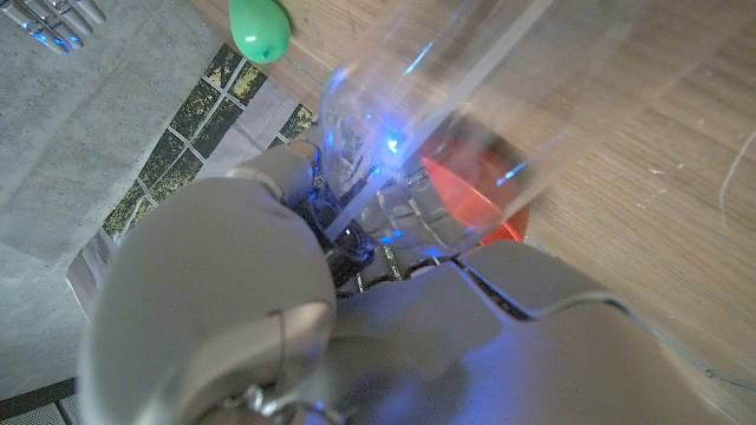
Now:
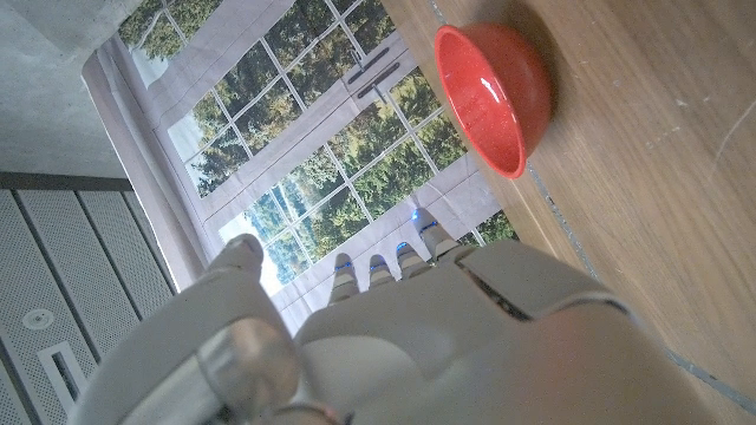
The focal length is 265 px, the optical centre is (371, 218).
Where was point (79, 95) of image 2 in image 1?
[64, 296]
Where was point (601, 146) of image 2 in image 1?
[591, 211]
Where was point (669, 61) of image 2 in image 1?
[625, 143]
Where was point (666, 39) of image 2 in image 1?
[613, 128]
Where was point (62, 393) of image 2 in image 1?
out of view
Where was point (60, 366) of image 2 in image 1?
out of view
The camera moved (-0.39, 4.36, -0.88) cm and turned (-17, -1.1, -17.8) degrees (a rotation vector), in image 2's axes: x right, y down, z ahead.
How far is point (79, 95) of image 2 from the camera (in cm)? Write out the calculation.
Match in image 1: (64, 296)
Lens distortion: small, but non-square pixels can throw off triangulation
Depth by eye ≈ 102.6 cm
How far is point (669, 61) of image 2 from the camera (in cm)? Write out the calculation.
Match in image 1: (625, 143)
Lens distortion: small, but non-square pixels can throw off triangulation
Depth by eye ≈ 14.4 cm
